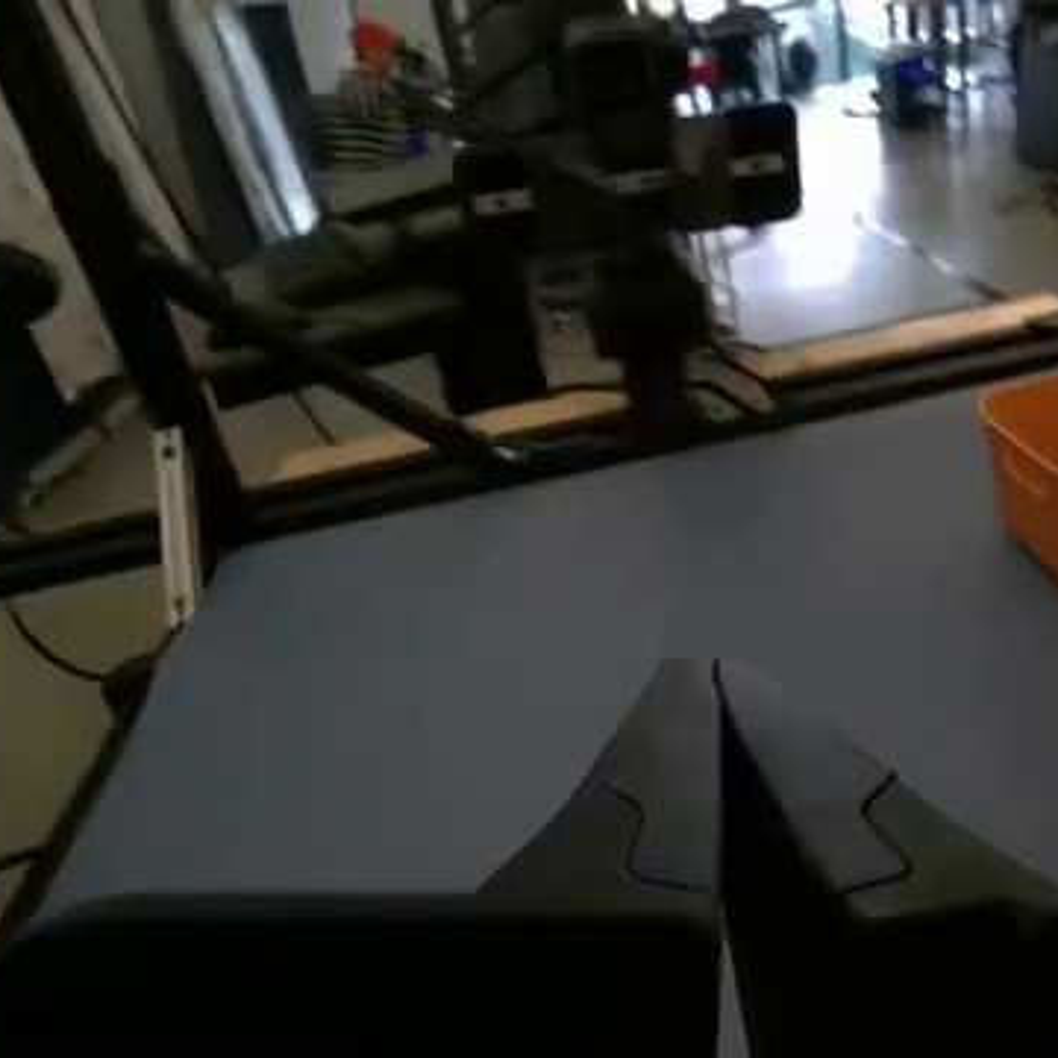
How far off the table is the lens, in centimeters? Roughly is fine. Approx. 32cm.
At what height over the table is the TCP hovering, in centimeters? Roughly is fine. Approx. 25cm.
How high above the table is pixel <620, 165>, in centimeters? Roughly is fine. Approx. 23cm.
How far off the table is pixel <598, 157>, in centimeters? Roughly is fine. Approx. 24cm.
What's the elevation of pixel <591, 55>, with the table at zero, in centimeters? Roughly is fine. Approx. 29cm.
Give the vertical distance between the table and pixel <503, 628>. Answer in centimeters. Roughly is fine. Approx. 0cm.
